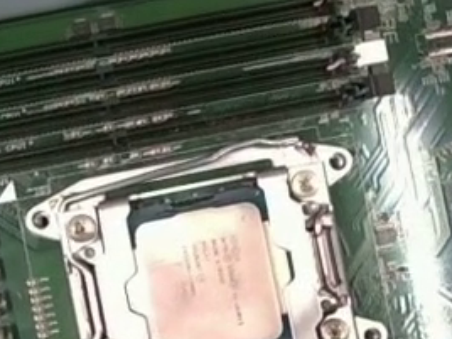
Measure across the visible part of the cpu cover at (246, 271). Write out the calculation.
Actual span ~ 8.3 cm
Opposite edges: (74, 307), (340, 252)
Apparent span = sqrt((340 - 74)**2 + (307 - 252)**2) = 272 px
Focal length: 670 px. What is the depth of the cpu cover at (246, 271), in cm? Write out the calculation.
Distance from the camera = focal length * actual span / apparent span = 670 * 8.3 / 272 = 20.4 cm
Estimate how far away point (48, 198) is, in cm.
20.7
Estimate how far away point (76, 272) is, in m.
0.205
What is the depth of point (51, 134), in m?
0.208
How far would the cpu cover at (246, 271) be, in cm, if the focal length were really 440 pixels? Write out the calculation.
Distance from the camera = focal length * actual span / apparent span = 440 * 8.3 / 272 = 13.4 cm
